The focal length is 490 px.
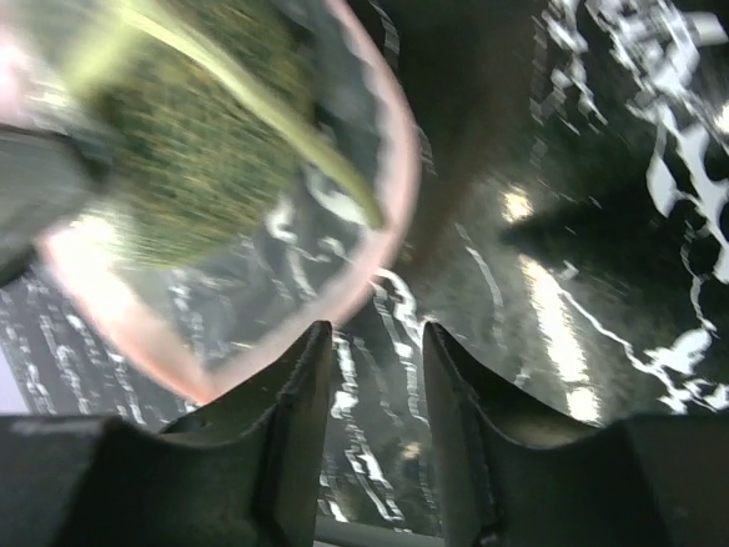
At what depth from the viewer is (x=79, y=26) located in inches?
4.13

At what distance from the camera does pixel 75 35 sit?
10.6 cm

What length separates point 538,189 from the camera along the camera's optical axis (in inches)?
6.52

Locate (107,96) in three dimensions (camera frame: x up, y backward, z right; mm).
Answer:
(41, -114, -59)

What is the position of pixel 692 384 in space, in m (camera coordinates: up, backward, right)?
(-0.035, -0.152, 0.105)

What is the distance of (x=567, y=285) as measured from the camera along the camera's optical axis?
16.8cm

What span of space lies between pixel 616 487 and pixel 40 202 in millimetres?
130

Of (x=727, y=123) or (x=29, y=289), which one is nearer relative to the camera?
(x=727, y=123)

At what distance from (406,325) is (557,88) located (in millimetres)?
115

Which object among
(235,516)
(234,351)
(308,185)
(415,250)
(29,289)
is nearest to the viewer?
(235,516)

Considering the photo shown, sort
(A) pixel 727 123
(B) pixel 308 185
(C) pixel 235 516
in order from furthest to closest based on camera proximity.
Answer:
(B) pixel 308 185 → (A) pixel 727 123 → (C) pixel 235 516

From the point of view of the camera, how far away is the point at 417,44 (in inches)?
7.04

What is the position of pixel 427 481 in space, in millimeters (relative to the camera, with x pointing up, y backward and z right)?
(-103, -240, 31)

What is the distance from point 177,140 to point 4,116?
0.125 ft

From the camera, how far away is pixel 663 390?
15.8 cm

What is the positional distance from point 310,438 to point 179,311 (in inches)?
10.58

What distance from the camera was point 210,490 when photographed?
51 mm

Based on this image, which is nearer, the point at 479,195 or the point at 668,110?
the point at 668,110

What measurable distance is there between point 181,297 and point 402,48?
0.235 m

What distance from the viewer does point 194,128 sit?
13.1cm

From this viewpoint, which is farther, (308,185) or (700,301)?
(308,185)

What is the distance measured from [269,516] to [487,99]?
14.7 cm

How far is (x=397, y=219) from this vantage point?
0.205 metres
